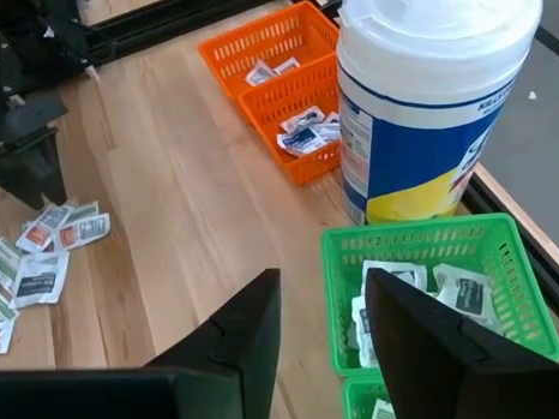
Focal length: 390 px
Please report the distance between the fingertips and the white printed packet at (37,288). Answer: Looks like 0.380 m.
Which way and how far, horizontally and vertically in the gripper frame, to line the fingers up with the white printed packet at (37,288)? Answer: The gripper should go 0.262 m left and 0.146 m down.
